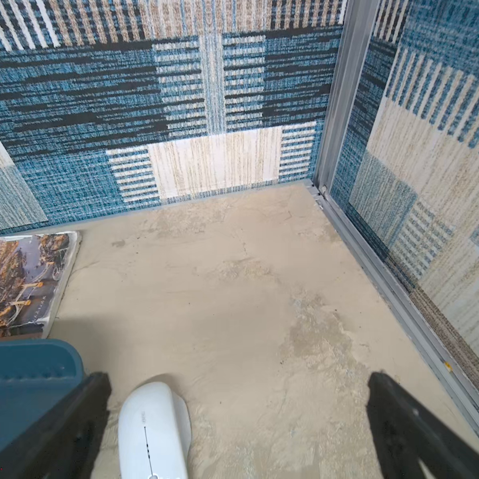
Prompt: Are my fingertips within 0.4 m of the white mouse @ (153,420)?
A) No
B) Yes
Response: B

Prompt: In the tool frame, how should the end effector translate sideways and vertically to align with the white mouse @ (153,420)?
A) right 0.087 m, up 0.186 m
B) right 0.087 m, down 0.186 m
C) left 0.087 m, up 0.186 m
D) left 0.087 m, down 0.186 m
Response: D

